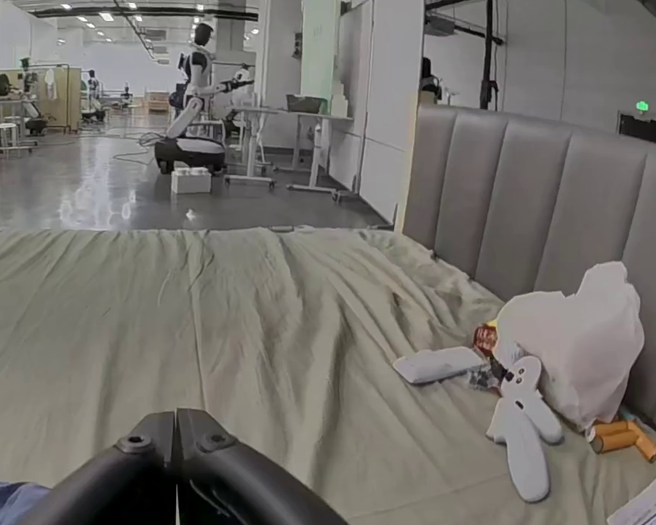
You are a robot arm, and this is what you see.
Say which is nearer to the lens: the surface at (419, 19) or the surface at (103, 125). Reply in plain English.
The surface at (419, 19) is nearer.

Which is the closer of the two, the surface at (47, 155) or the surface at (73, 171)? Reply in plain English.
The surface at (73, 171) is nearer the lens.

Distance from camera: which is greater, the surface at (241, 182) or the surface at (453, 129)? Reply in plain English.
The surface at (241, 182).

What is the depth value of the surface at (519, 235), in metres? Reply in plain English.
Approximately 0.75 m.

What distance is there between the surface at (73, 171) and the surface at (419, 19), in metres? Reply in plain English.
I'd say 3.56 m.

